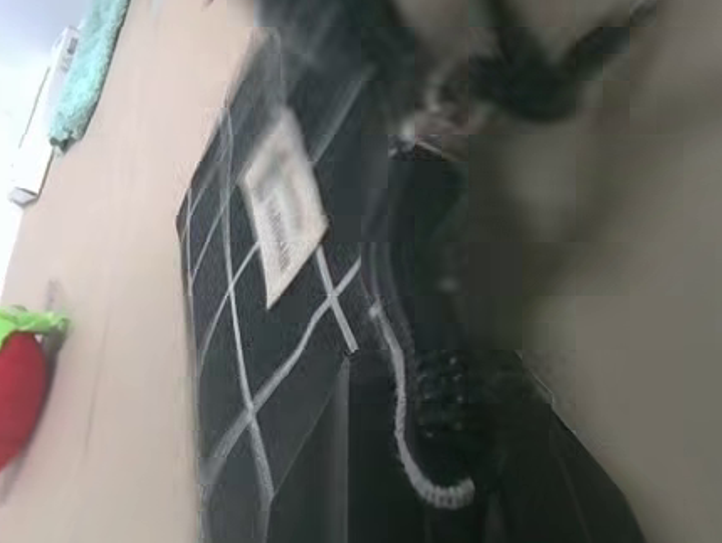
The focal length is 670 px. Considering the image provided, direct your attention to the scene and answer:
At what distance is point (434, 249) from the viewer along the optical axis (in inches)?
3.41

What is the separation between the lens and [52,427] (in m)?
0.360

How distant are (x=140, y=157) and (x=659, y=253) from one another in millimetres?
337

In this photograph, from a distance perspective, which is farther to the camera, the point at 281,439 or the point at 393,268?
the point at 281,439

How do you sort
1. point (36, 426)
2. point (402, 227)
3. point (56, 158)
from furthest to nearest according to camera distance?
point (56, 158) → point (36, 426) → point (402, 227)

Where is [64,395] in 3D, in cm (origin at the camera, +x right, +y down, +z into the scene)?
(-16.5, 6.9, 36.0)

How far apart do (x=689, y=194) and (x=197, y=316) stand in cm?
13.1

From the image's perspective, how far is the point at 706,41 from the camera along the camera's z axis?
4.27 inches

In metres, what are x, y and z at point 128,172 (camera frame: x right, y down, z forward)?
(-0.138, -0.059, 0.395)

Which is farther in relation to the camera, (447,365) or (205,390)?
(205,390)

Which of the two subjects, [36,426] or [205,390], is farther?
[36,426]

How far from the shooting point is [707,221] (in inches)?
3.85

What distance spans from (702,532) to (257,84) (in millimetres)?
154

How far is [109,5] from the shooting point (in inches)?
23.24

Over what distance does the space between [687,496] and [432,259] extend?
0.153ft

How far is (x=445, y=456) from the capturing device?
65 millimetres

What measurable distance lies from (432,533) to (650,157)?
0.075 m

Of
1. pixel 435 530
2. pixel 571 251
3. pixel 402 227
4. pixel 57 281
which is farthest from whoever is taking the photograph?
pixel 57 281

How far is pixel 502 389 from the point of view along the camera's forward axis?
0.075 m

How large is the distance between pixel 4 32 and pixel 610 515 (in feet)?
3.140

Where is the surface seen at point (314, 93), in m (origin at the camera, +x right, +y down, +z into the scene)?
(-0.010, -0.039, 0.149)

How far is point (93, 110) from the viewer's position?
1.831ft

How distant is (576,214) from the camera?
0.113 metres
